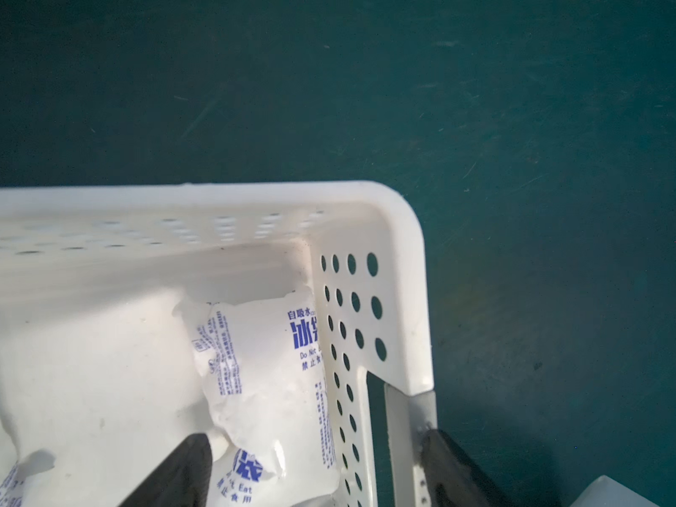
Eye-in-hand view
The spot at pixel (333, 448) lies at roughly 142 millimeters from the camera.
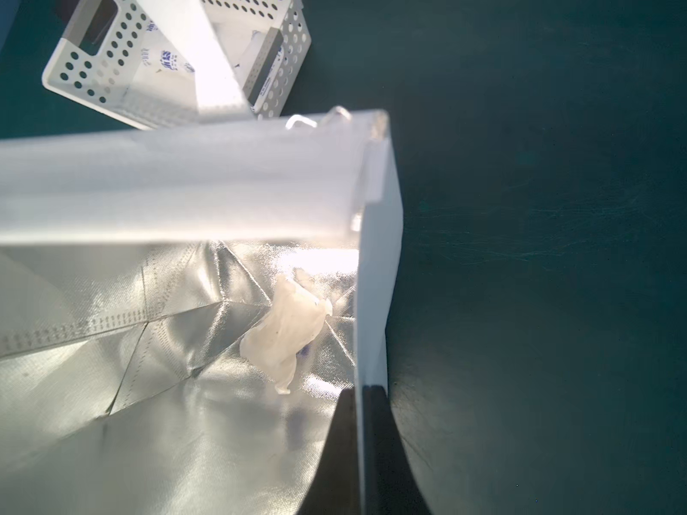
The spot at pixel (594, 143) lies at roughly 294 millimeters from the camera.
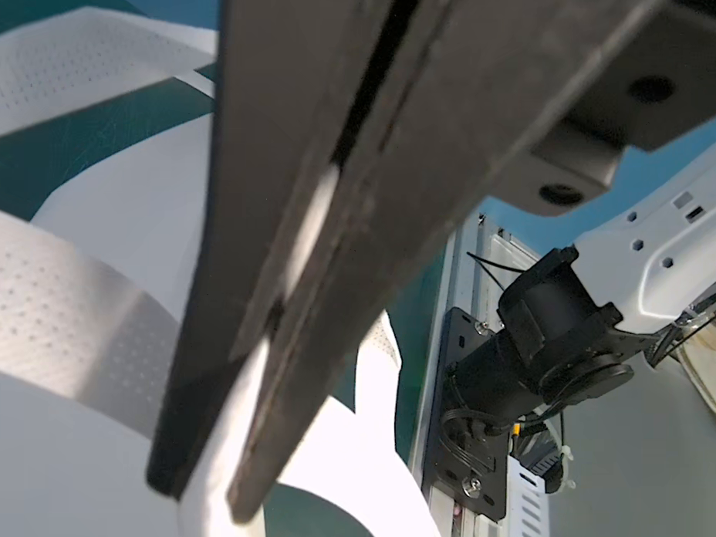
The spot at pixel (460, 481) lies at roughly 406 millimeters from the camera.
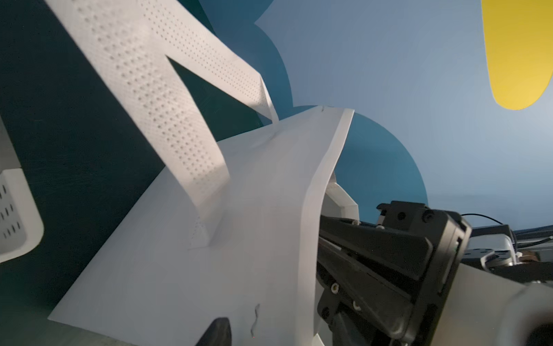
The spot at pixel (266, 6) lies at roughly 519 millimeters from the camera.
